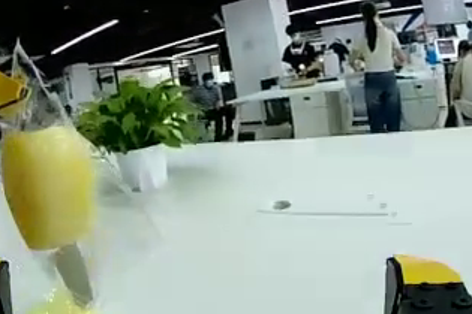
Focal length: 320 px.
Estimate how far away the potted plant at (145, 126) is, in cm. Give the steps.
Real span ≈ 26.7 cm
Edge pixels: (115, 154), (182, 94)
Span in pixels = sqrt((182 - 115)^2 + (154 - 94)^2) = 90 px
Distance from the camera = focal length * real span / span in pixels = 320 * 26.7 / 90 = 94.9 cm
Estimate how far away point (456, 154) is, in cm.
67.8
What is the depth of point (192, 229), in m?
0.623
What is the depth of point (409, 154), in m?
0.786
